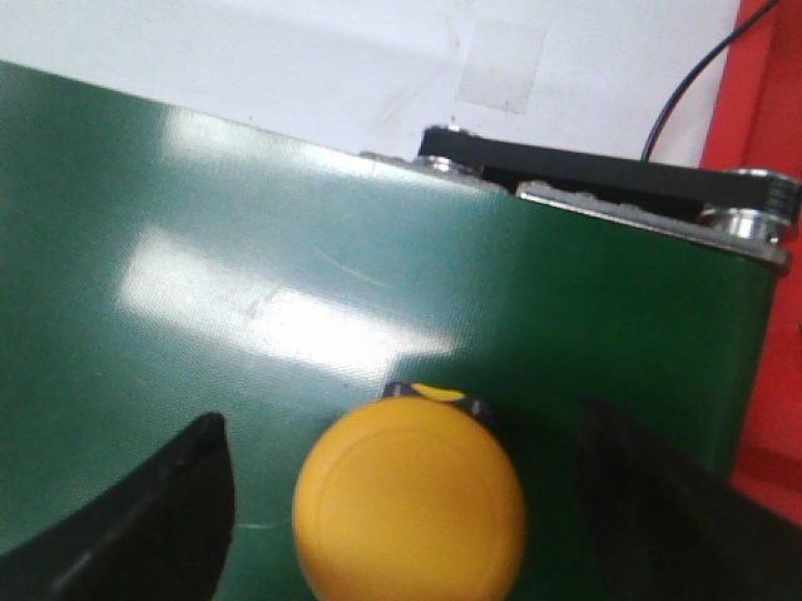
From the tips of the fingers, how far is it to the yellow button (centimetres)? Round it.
Approximately 1 centimetre
